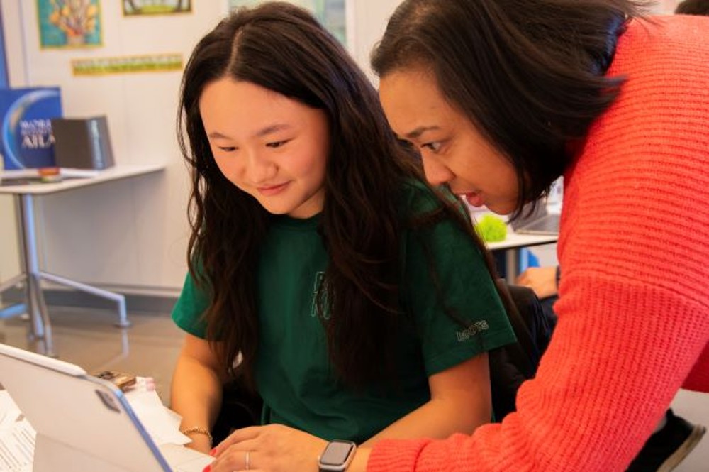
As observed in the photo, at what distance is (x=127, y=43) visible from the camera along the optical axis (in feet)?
13.8

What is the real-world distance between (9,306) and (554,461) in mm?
4017

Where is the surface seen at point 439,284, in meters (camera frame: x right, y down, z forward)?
(0.13, 0.07, 1.25)

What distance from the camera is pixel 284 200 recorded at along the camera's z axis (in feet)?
4.07

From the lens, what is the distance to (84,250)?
14.8ft

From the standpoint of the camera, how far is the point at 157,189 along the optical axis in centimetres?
426

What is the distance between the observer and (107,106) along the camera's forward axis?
4305mm

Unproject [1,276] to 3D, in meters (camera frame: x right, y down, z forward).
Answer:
(-1.90, 0.22, 4.40)

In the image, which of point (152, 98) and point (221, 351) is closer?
point (221, 351)

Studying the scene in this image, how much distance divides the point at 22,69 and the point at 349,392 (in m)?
3.81

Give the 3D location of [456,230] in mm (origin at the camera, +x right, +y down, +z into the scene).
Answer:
(157, -9, 1259)

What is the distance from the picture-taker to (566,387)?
0.76 m

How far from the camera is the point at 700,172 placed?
2.34 ft

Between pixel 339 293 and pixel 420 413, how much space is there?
8.7 inches

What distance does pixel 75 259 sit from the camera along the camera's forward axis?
454 centimetres

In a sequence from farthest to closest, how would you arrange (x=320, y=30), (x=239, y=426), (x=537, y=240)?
1. (x=537, y=240)
2. (x=239, y=426)
3. (x=320, y=30)

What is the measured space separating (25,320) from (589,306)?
161 inches

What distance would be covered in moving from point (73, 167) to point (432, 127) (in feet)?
11.4

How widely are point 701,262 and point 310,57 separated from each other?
0.68 meters

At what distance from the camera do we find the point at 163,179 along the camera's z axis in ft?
13.9

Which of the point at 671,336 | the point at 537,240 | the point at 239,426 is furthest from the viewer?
the point at 537,240

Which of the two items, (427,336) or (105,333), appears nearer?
(427,336)
